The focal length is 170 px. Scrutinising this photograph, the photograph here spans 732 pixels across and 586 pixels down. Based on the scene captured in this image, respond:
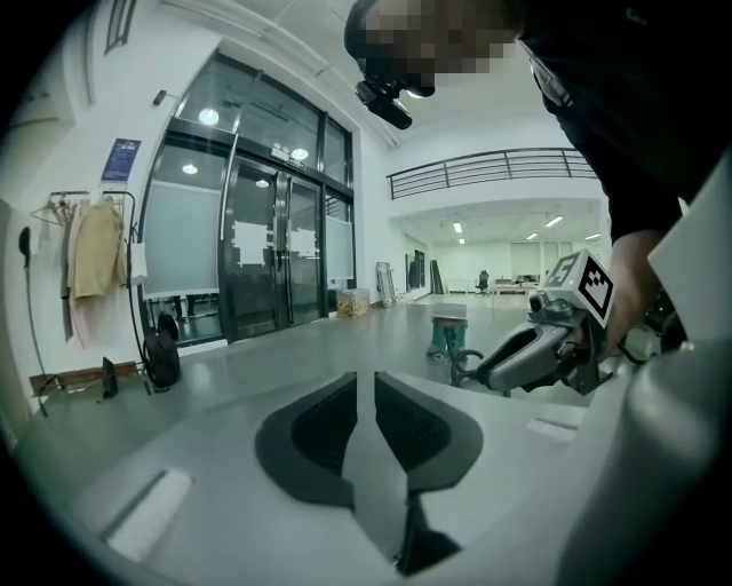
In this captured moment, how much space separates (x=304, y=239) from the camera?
2.647 metres

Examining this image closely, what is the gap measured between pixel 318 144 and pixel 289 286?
2.838 m

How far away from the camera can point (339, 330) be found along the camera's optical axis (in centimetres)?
236.5

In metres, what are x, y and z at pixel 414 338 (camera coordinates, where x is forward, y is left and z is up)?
(1.971, -0.598, -0.559)

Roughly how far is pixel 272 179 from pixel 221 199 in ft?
2.749

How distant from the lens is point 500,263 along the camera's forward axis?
5.523 m

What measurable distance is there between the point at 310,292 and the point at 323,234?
1061mm

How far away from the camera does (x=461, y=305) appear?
1.373 meters

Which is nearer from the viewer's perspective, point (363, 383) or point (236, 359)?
point (363, 383)

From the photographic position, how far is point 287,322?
8.004 feet

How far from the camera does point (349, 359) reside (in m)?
1.501

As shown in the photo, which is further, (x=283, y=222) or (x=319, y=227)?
(x=319, y=227)

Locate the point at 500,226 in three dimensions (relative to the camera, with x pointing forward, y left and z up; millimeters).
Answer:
(4325, -4196, 2023)

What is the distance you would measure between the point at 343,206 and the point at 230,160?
2.260 metres

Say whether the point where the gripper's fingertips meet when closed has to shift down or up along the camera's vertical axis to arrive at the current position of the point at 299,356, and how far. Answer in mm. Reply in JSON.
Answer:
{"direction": "down", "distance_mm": 580}

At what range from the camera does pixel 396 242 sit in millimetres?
4553

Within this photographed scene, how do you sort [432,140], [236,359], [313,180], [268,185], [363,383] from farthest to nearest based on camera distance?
[432,140], [313,180], [268,185], [236,359], [363,383]

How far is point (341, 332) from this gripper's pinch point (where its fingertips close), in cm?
224.2

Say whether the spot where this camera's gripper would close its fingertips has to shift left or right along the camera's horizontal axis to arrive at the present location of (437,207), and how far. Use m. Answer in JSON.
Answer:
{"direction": "right", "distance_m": 1.664}

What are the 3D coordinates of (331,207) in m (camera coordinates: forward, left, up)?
(3.123, 0.648, 1.629)

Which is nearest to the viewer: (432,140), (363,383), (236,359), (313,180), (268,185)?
(363,383)

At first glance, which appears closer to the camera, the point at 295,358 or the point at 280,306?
the point at 295,358

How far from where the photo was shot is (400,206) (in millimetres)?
4094

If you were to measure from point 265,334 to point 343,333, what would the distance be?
1078 millimetres

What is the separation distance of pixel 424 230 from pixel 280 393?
240.12 inches

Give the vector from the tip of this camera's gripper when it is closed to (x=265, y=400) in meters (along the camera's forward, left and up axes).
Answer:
(0.746, 0.603, -0.604)

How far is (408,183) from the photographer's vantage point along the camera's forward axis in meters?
3.942
